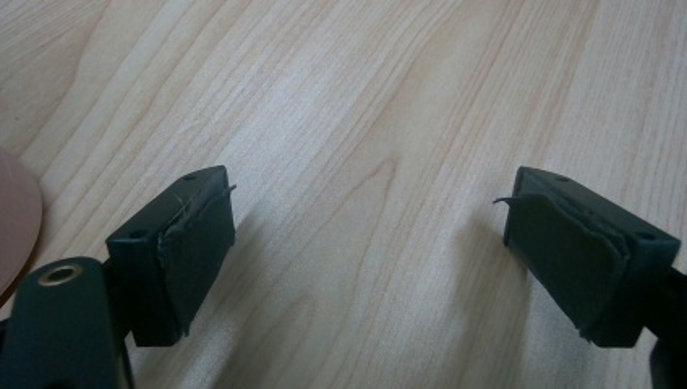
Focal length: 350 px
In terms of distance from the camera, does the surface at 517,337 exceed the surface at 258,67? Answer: No.
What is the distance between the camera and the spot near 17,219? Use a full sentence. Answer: The camera sees the spot near 17,219 at a depth of 90 millimeters.
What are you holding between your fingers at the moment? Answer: Nothing
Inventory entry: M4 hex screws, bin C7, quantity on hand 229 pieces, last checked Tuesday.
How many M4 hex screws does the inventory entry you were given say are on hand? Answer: The entry says 229 pieces are on hand.
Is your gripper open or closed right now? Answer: Your gripper is open.
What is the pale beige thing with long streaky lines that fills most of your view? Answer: A wood-grain surface
